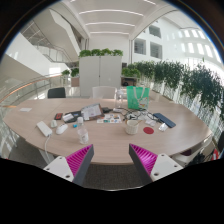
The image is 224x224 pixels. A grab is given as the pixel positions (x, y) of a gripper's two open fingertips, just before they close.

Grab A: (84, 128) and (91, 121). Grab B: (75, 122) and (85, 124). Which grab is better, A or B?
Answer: B

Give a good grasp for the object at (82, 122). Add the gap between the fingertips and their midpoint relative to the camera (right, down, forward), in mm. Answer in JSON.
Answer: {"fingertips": [[74, 122], [86, 124]], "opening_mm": 72, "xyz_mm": [-171, 64, 441]}

